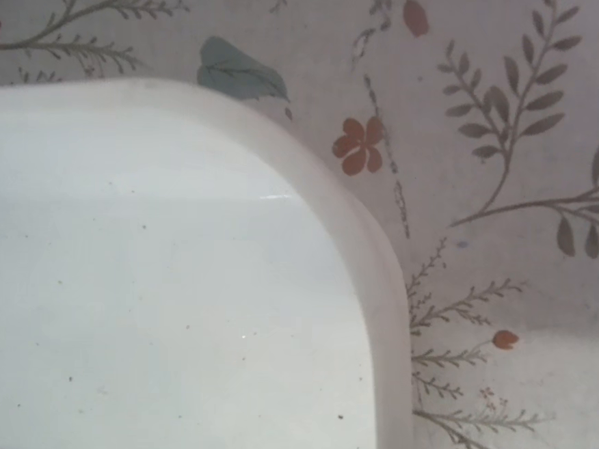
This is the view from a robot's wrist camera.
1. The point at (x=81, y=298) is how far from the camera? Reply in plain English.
The range from the camera to the point at (x=81, y=298) is 17.7 cm.
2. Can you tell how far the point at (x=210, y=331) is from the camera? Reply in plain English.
The depth of the point at (x=210, y=331) is 15.7 cm.
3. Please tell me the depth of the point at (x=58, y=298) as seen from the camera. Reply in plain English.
The distance from the camera to the point at (x=58, y=298) is 18.1 cm.
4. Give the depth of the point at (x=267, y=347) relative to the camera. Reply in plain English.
From the viewpoint of this photo, the point at (x=267, y=347) is 14.9 cm away.
